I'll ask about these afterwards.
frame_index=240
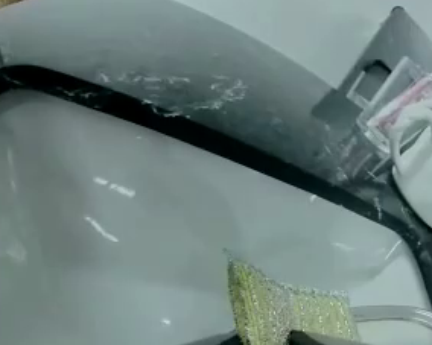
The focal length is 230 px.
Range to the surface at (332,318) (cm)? 9.9 centimetres
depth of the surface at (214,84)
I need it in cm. 16.1 centimetres
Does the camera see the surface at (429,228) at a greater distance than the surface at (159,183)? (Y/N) Y
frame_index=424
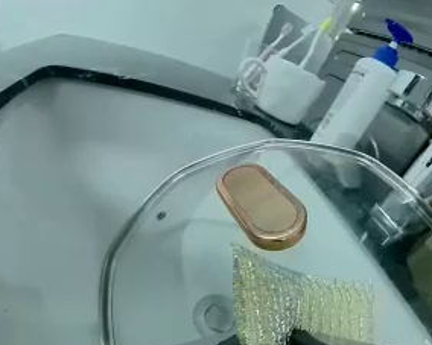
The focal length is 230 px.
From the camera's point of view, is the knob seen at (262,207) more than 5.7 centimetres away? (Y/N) Y
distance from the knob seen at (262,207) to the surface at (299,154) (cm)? 17.3 centimetres
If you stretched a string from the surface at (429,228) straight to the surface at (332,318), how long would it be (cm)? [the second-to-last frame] 15.6 centimetres
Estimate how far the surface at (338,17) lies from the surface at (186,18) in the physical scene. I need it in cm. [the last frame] 141.3 centimetres
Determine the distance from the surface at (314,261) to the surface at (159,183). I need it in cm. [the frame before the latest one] 11.5 centimetres
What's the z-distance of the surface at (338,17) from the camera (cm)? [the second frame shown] 189.6 centimetres
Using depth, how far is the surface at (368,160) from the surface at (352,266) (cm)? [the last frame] 12.7 centimetres
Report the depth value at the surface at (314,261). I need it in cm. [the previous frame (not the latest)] 14.3 centimetres
